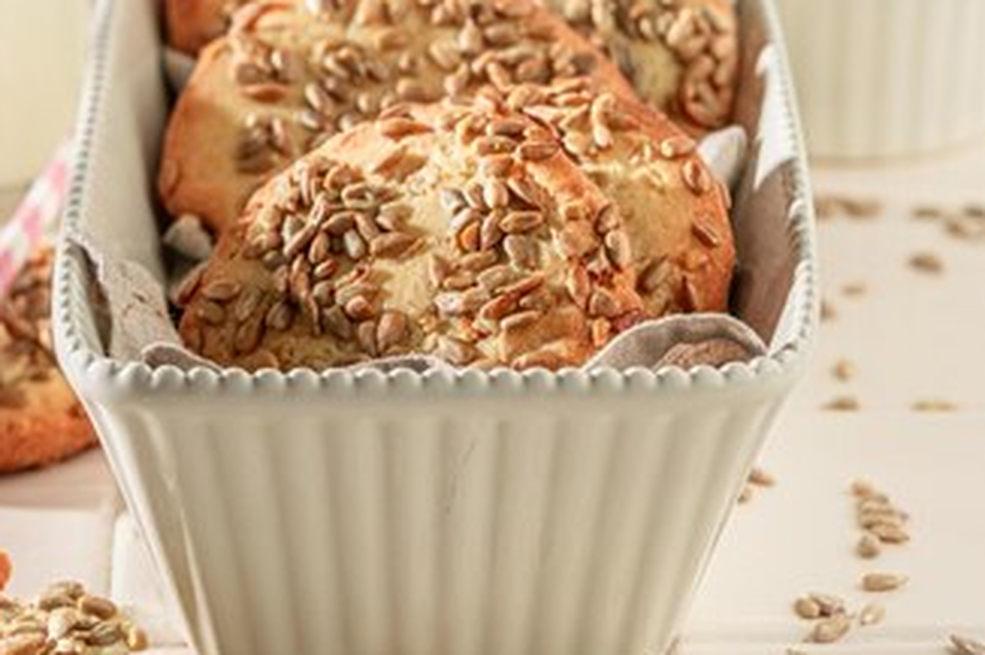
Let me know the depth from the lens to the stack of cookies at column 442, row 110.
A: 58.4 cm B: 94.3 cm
B
